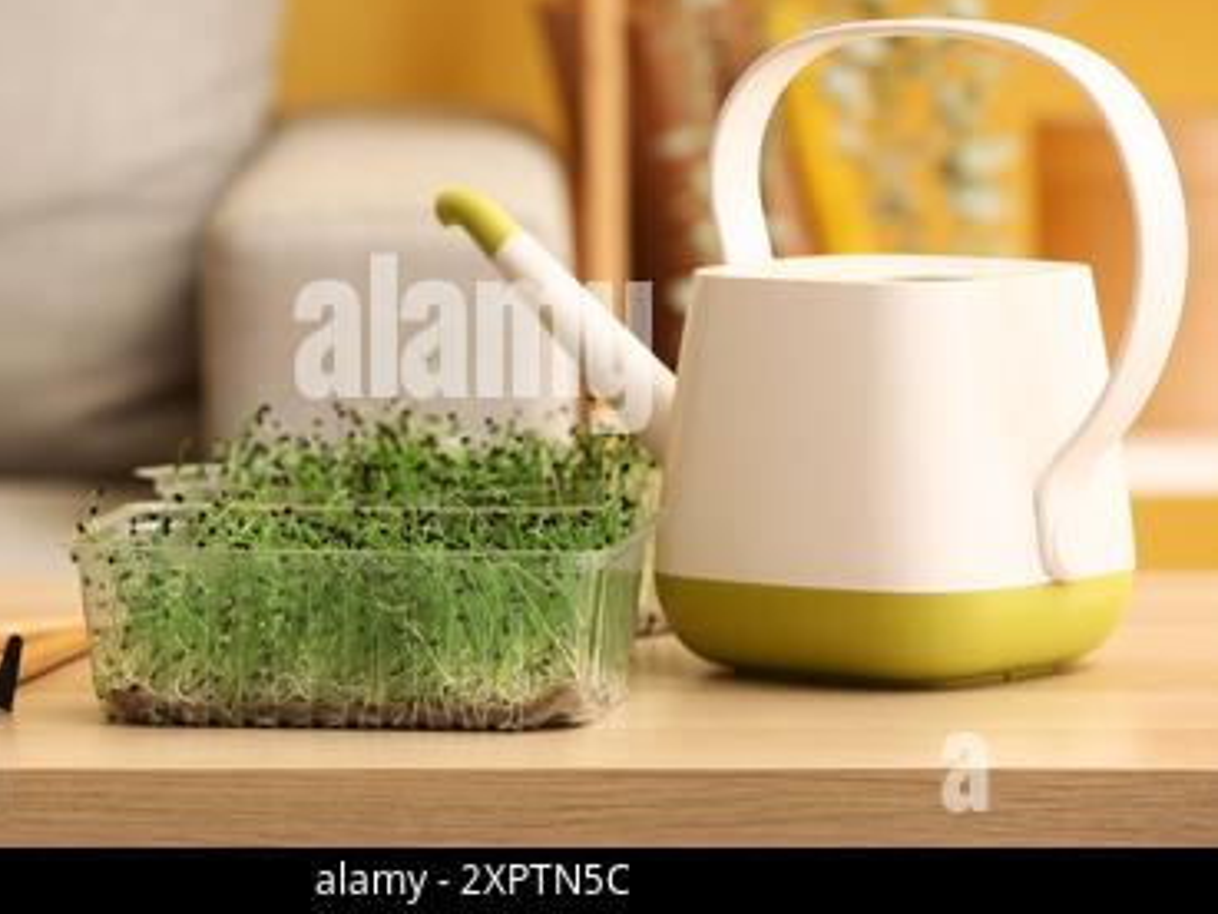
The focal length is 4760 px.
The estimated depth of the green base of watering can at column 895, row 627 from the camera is 1.8 m.
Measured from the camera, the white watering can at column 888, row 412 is 1.8 m away.
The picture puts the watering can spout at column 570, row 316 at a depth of 1.9 m.
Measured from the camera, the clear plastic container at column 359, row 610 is 1.7 m away.
